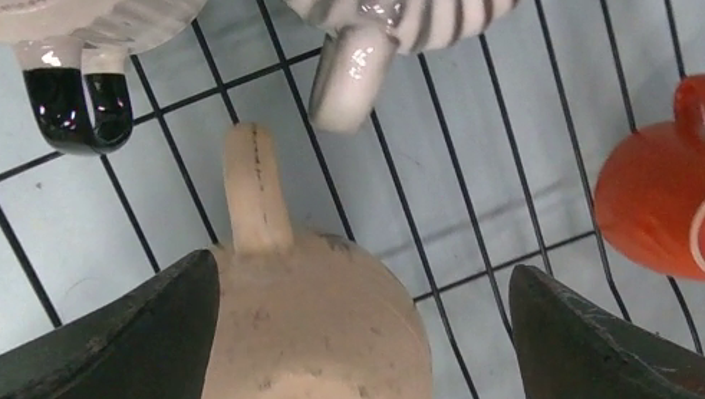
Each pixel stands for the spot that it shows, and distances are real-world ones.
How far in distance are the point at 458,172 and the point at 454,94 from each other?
0.117ft

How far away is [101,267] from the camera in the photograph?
0.903ft

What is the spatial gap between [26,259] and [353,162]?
150 mm

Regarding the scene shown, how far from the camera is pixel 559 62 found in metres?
0.278

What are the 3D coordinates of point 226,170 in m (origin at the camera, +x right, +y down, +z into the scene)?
(-0.039, -0.009, 0.193)

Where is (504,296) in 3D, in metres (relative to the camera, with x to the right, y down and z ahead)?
(0.074, 0.047, 0.298)

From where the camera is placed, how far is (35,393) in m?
0.074

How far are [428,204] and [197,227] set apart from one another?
105mm

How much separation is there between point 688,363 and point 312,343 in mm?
109

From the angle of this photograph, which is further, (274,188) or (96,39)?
(274,188)

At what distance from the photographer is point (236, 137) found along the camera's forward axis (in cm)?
19.8

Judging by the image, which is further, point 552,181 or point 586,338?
point 552,181

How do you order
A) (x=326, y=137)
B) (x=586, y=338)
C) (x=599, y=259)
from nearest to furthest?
(x=586, y=338)
(x=326, y=137)
(x=599, y=259)

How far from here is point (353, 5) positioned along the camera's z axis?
0.174 metres

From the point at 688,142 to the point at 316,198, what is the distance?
0.155 m

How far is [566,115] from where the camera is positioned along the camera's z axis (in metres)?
0.283

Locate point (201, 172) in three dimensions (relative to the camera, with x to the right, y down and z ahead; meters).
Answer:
(-0.066, -0.012, 0.271)

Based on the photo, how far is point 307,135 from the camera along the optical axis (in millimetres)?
273

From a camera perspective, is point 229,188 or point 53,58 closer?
point 53,58

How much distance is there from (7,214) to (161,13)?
0.136 metres

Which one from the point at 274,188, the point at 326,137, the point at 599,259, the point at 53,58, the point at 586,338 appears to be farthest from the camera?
the point at 599,259

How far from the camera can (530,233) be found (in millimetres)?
293

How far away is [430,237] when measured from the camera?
0.948 ft
